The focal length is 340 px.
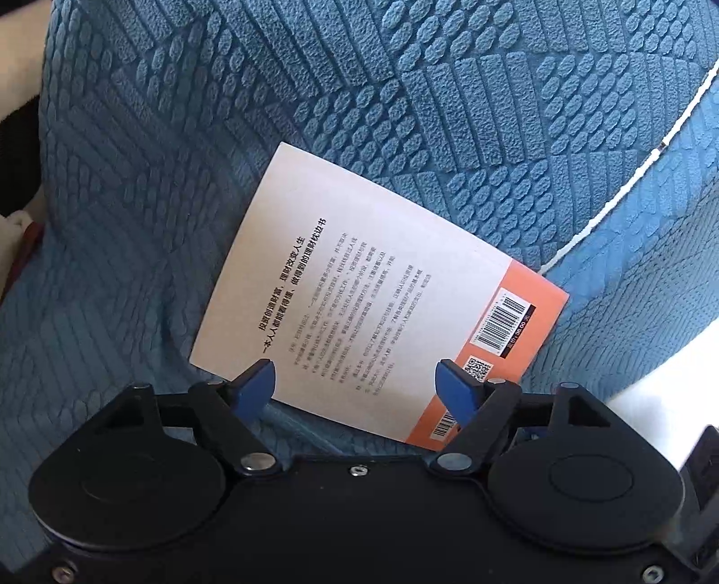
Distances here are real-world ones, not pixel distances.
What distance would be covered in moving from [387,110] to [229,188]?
100mm

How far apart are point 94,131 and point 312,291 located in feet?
0.56

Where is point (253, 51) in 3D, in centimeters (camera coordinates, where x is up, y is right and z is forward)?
(11.0, -5.0, 12.6)

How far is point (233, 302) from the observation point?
0.621 feet

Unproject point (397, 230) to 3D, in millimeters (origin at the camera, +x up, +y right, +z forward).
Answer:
(31, 22, 186)

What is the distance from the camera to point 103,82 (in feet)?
0.39

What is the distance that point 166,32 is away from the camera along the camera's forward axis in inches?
4.30

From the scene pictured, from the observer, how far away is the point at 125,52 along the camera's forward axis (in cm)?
11.1

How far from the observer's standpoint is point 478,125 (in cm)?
14.8

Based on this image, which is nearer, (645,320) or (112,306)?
(112,306)

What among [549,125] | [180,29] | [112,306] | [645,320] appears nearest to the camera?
[180,29]

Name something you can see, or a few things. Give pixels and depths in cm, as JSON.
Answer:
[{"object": "thick blue quilted cover", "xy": [359, 112], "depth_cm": 15.2}]

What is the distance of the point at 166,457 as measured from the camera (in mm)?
55

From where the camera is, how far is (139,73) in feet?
0.40

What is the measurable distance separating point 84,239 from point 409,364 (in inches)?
9.44

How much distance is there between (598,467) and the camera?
0.05m

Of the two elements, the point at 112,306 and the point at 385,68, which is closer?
the point at 385,68

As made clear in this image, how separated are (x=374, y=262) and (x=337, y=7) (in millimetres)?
136
